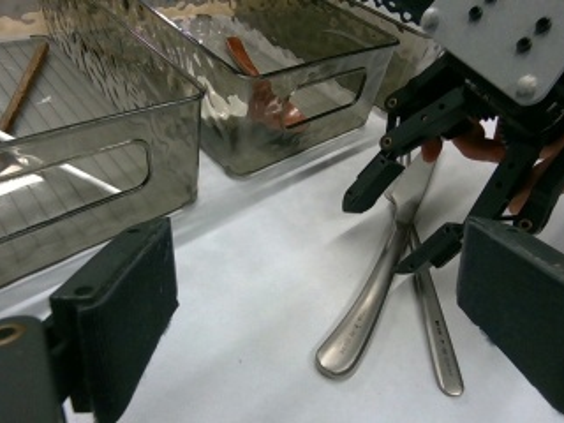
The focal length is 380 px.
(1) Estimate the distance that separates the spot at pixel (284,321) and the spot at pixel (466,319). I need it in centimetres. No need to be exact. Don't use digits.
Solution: Eleven centimetres
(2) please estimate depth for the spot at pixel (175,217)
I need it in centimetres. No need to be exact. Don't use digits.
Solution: Twenty-three centimetres
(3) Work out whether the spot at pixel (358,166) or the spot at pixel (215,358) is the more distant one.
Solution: The spot at pixel (358,166)
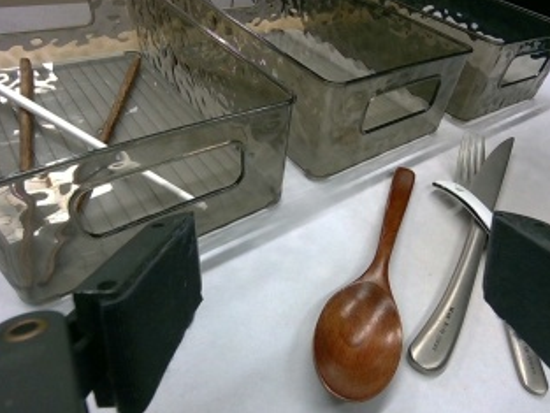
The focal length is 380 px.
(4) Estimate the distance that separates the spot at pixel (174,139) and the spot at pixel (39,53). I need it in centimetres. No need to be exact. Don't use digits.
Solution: Twenty-seven centimetres
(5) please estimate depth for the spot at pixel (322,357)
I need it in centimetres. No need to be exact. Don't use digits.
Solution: Sixteen centimetres
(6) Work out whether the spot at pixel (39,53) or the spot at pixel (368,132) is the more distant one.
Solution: The spot at pixel (39,53)
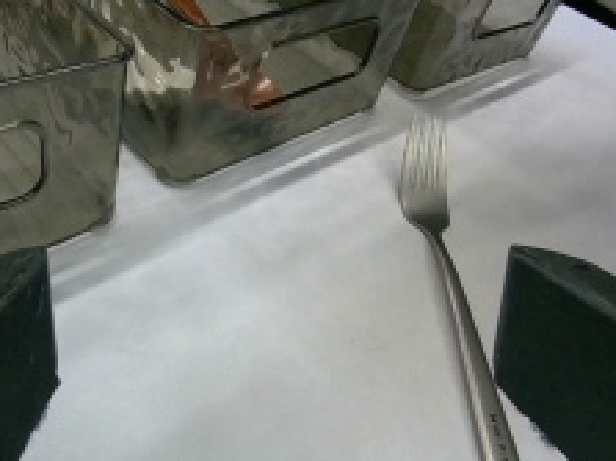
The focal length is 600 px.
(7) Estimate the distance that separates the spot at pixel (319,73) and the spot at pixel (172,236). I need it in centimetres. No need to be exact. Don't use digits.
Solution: Sixteen centimetres
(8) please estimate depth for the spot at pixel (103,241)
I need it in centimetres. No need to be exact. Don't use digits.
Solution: Twenty-three centimetres
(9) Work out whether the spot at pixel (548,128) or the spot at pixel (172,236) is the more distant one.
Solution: The spot at pixel (548,128)
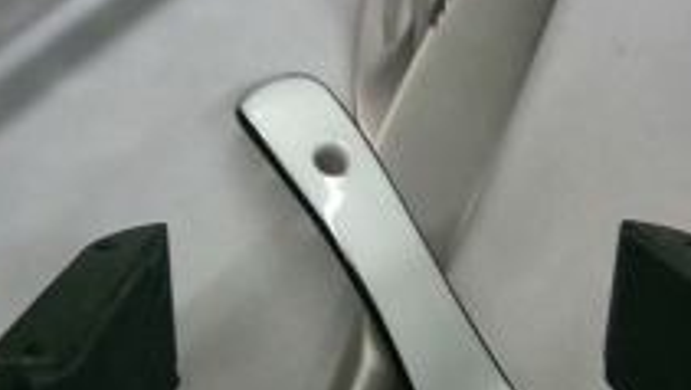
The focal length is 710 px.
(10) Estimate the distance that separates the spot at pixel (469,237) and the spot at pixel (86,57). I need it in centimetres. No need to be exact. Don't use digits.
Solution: Eight centimetres
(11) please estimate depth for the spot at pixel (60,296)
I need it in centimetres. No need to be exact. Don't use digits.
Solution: Eight centimetres
